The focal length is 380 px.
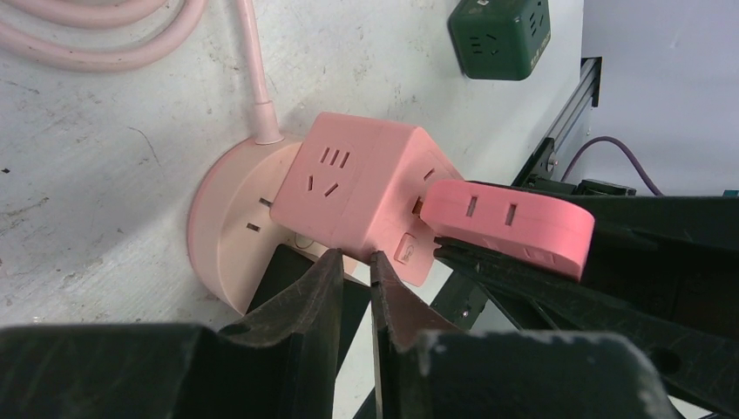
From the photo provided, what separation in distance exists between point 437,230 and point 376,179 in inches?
1.19

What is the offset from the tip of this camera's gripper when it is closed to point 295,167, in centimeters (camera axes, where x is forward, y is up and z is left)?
(2.1, 3.8, 2.7)

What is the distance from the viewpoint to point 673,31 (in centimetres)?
53.5

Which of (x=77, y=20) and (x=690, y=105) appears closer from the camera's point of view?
(x=77, y=20)

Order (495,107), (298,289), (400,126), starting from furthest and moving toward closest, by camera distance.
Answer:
(495,107) → (400,126) → (298,289)

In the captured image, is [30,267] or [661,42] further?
[661,42]

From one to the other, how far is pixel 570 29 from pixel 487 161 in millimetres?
249

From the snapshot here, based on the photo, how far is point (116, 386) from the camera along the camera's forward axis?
0.102 feet

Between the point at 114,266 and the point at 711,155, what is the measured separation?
2.705ft

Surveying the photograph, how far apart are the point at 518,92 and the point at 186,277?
15.38 inches

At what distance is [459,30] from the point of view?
0.29 metres

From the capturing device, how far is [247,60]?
18.0cm

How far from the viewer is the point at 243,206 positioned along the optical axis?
0.550 feet

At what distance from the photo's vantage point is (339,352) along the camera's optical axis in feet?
0.55

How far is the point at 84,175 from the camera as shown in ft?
0.47

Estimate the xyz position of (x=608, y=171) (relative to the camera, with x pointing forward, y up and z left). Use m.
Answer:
(0.754, 0.086, -0.487)

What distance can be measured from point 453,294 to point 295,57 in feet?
1.05

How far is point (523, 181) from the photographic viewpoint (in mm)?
496

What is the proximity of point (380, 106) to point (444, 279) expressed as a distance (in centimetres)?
21.9

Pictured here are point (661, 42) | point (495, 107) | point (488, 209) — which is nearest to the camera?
point (488, 209)

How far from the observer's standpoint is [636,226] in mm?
131

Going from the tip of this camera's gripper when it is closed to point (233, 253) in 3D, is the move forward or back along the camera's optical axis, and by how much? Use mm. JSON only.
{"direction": "forward", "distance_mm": 20}

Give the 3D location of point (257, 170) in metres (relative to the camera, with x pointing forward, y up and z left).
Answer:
(0.168, 0.019, 0.049)

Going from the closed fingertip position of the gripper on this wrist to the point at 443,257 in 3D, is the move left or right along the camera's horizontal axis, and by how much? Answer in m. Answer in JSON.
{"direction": "right", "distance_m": 0.034}

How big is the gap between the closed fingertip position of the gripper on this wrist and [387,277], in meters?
0.04

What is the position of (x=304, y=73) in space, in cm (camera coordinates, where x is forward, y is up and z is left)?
(20.7, 7.7, 3.5)

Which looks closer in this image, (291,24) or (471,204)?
(471,204)
